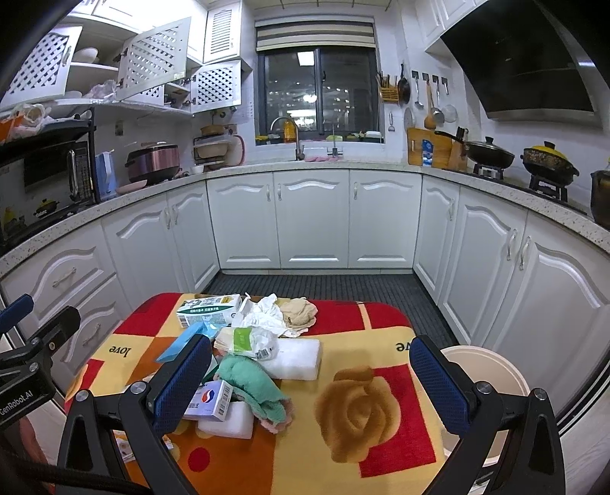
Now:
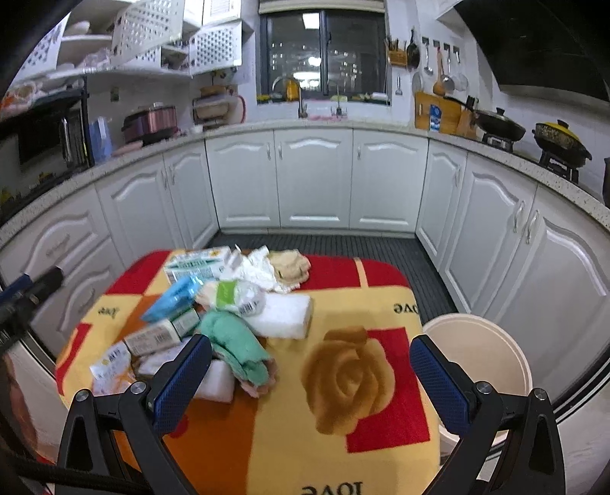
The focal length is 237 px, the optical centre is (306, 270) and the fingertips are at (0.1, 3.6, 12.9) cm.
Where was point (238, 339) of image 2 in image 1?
[256, 382]
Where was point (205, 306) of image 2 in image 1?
[222, 351]
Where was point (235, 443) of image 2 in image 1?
[256, 474]
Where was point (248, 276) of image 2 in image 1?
[259, 322]
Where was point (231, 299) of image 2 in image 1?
[247, 345]
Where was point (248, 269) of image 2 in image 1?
[259, 315]
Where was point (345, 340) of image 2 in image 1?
[354, 379]
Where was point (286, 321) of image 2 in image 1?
[299, 364]
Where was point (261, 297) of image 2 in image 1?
[274, 343]
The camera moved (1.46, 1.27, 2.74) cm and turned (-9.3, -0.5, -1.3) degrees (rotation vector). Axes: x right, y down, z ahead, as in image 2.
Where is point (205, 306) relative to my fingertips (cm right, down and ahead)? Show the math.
Same point in image 1: (222, 351)
Lens distortion: small
Without the rotation = (222, 351) rotated by (9.3, 0.5, 1.3) degrees = (226, 308)
Shift in x = 226 - 205 = 21 px
Pixels from centre = 226 - 306 = -80 px
Depth = (focal length × move right - pixels from centre × move ahead) / shift = (237 × 1.46 - (-80) × 2.74) / 21 = (346.02 - (-219.2)) / 21 = 565.22 / 21 = 26.9 cm
Right of the camera ≈ -12.4 cm
Down from the camera ≈ 4.4 cm
Offset = (right, down, depth) - fingertips = (-12.4, 4.4, 26.9) - (0.1, 3.6, 12.9) = (-12.5, 0.8, 14.0) cm
Between the fingers? no
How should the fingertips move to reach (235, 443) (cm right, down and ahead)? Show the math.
Same point in image 1: (256, 474)
Lens distortion: too large to triangulate
Estimated depth ≈ 17.3 cm
Right of the camera ≈ -6.8 cm
Down from the camera ≈ 16.6 cm
Offset = (right, down, depth) - fingertips = (-6.8, 16.6, 17.3) - (0.1, 3.6, 12.9) = (-6.9, 13.0, 4.4) cm
Between the fingers? no
